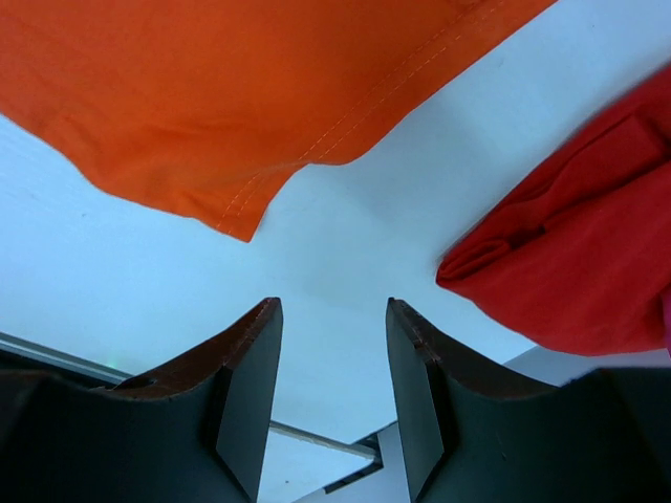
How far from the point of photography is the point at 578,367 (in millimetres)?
346

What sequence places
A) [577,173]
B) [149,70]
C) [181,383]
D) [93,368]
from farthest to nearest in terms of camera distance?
[93,368] → [577,173] → [149,70] → [181,383]

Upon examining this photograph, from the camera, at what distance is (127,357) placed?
11.18 inches

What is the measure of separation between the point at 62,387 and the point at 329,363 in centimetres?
28.4

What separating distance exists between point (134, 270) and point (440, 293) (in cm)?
18.8

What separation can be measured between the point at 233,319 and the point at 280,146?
0.135 metres

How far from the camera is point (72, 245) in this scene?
0.216 metres

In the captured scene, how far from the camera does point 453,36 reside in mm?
162

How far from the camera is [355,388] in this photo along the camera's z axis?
0.342 metres

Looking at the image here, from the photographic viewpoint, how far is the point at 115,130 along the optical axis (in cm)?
17.4

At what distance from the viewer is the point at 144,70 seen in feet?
0.529

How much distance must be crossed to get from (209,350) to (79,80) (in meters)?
0.133

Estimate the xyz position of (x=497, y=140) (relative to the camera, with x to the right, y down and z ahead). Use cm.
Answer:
(8.0, -5.3, 19.9)

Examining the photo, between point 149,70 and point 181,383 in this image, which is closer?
point 181,383

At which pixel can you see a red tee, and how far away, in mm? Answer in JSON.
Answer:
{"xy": [587, 262], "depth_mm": 219}

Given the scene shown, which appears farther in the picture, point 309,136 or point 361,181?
point 361,181

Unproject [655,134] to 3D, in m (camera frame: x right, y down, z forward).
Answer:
(0.146, -0.052, 0.184)

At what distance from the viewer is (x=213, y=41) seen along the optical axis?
0.157m
